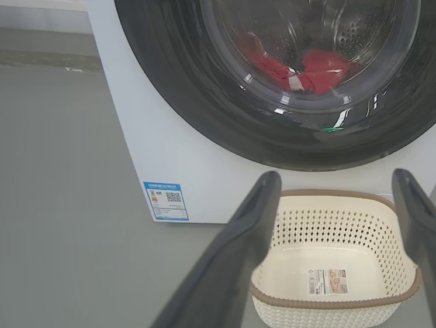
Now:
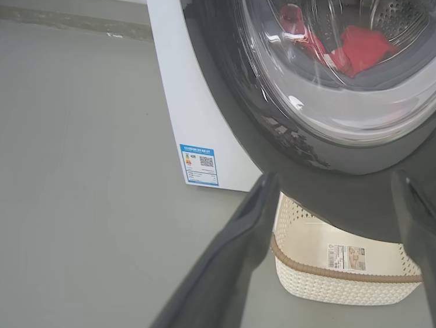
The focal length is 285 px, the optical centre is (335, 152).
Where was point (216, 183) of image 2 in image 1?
[186, 218]
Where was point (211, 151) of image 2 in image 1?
[178, 186]
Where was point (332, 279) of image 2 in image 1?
[311, 310]
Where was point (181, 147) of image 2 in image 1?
[145, 184]
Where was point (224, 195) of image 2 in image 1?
[196, 229]
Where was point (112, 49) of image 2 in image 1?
[71, 84]
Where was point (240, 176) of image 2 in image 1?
[210, 208]
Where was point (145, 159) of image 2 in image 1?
[110, 198]
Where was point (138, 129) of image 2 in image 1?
[101, 167]
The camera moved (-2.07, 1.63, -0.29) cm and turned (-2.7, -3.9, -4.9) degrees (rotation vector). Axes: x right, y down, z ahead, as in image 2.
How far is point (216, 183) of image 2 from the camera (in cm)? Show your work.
Match in image 1: (186, 218)
Lens distortion: small
Without the rotation = (186, 218) rotated by (2.7, 3.9, 4.9) degrees = (207, 191)
Disparity in x = 207 − 216 = -9 px, too small to triangulate
Depth ≈ 63.3 cm
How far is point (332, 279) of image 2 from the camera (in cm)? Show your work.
Match in image 1: (311, 310)
Lens distortion: small
Without the rotation = (311, 310) rotated by (2.7, 3.9, 4.9) degrees = (318, 290)
Disparity in x = 318 − 332 = -14 px
Pixels from centre = 318 − 335 = -17 px
Depth = (focal length × move right − pixels from centre × move ahead) ÷ disparity = (285 × (-2.07) − (-17) × (-0.29)) ÷ (-14) = (-589.95 − 4.93) ÷ (-14) = -594.88 ÷ (-14) = 42.5 cm
